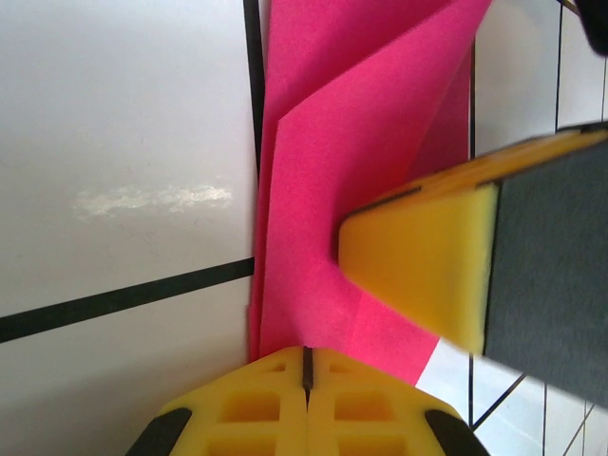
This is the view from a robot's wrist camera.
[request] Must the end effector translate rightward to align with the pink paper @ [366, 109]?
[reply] yes
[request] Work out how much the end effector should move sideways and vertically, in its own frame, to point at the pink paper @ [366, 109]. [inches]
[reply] right 0.6 inches / up 2.2 inches
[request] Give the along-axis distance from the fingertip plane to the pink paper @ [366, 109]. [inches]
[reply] 1.5 inches
